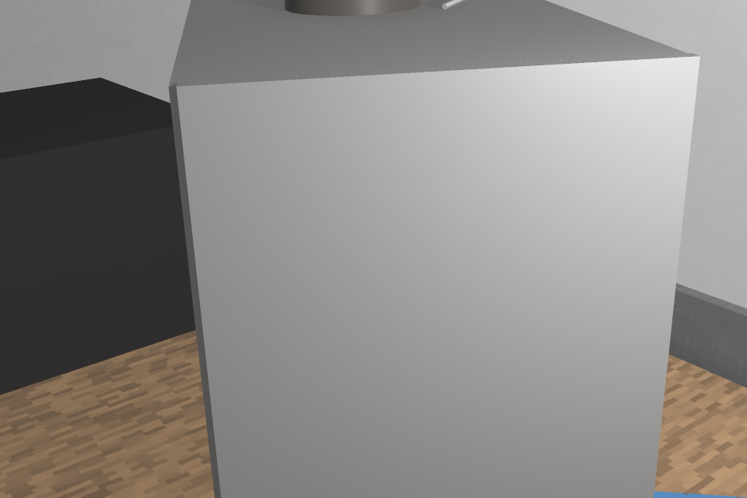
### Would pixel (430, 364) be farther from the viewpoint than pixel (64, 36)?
no

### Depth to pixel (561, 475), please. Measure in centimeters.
about 48.9 centimetres

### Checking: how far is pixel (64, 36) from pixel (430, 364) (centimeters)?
about 373.3 centimetres

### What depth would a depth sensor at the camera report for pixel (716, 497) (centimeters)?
about 95.4 centimetres

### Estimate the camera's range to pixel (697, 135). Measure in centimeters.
about 266.0 centimetres

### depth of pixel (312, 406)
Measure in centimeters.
about 45.0 centimetres

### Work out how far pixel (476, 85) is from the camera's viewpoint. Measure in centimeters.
about 40.3 centimetres

